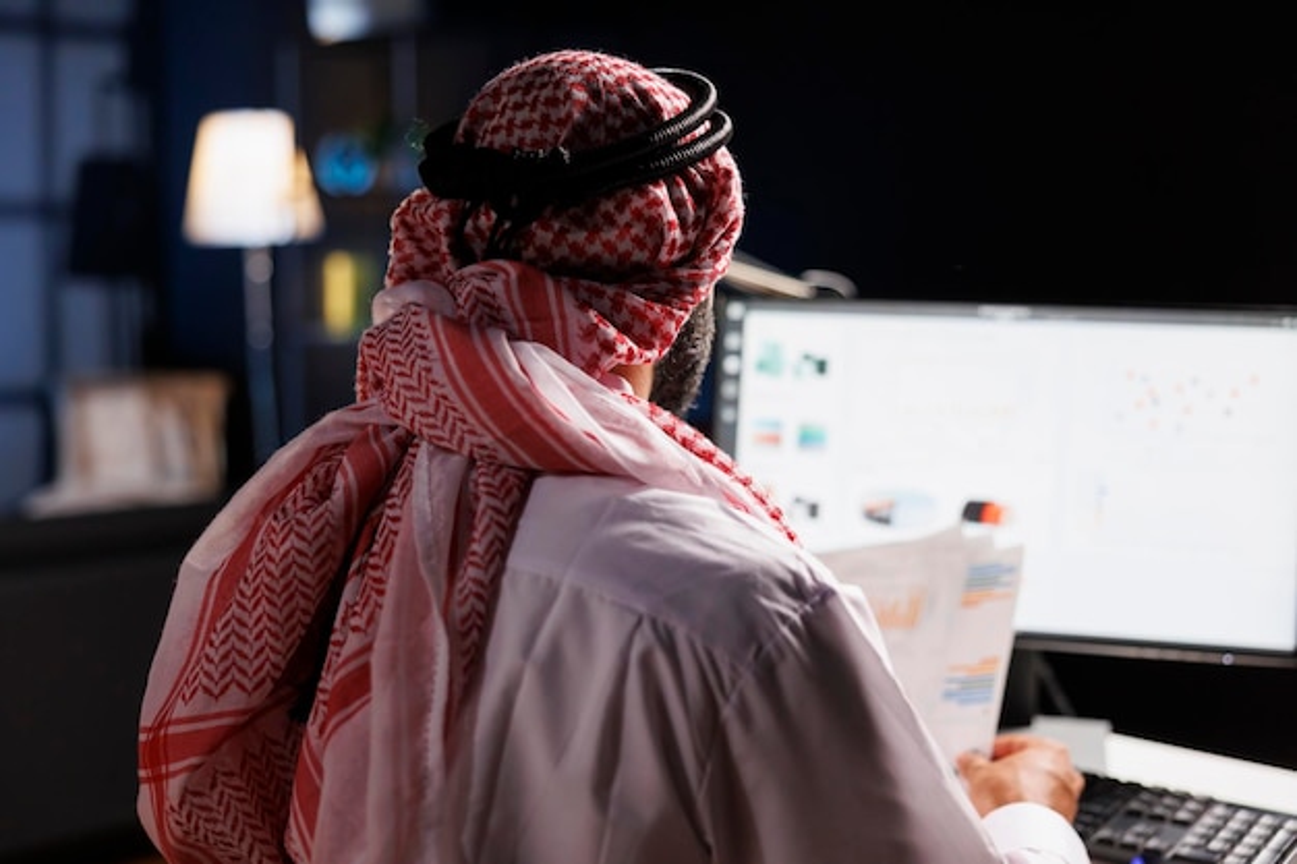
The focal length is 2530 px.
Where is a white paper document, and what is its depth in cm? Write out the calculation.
Pixel: (943, 624)
Edge pixels: (914, 537), (987, 751)
Apparent size = √((987 − 914)² + (751 − 537)²) = 226 px
True size ≈ 18.4 cm
Depth = focal length × true size ÷ apparent size = 2530 × 18.4 ÷ 226 = 206.0 cm
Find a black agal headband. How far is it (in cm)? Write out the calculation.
Pixel: (568, 168)
Edge pixels: (431, 189), (730, 127)
Apparent size = √((730 − 431)² + (189 − 127)²) = 305 px
True size ≈ 19.3 cm
Depth = focal length × true size ÷ apparent size = 2530 × 19.3 ÷ 305 = 160.1 cm
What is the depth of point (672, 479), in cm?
159.6
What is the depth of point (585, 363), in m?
1.614
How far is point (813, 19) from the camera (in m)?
2.862
